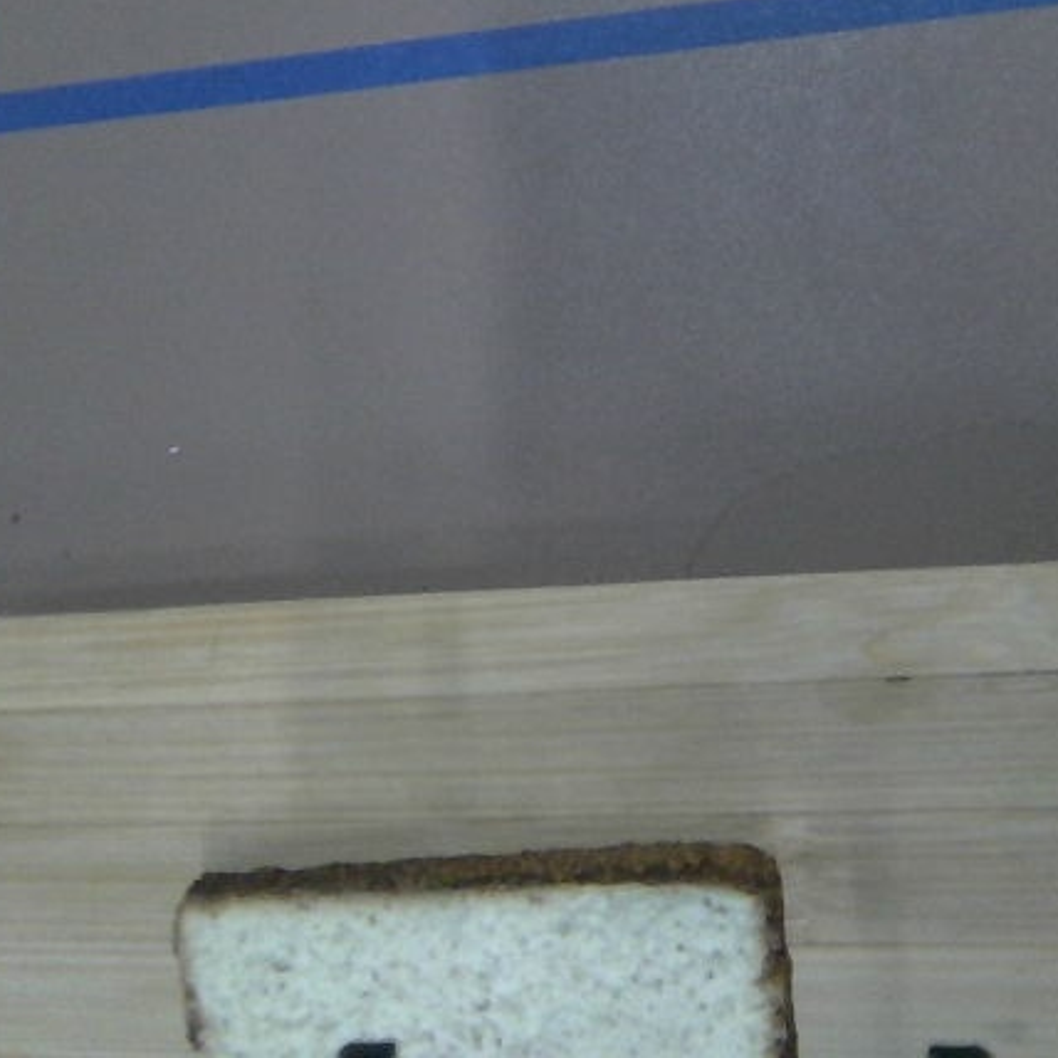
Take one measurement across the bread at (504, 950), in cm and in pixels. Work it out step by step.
Real size ≈ 11.0 cm
Opposite edges: (179, 950), (784, 950)
Size in the image = 784 - 179 = 605 px
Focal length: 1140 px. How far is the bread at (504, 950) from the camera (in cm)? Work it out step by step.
Depth = focal length · real size / size in the image = 1140 · 11.0 / 605 = 20.7 cm
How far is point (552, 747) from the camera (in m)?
0.214
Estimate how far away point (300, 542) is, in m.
0.247
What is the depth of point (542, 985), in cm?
19.7
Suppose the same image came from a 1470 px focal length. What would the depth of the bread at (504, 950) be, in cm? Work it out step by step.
Depth = focal length · real size / size in the image = 1470 · 11.0 / 605 = 26.7 cm
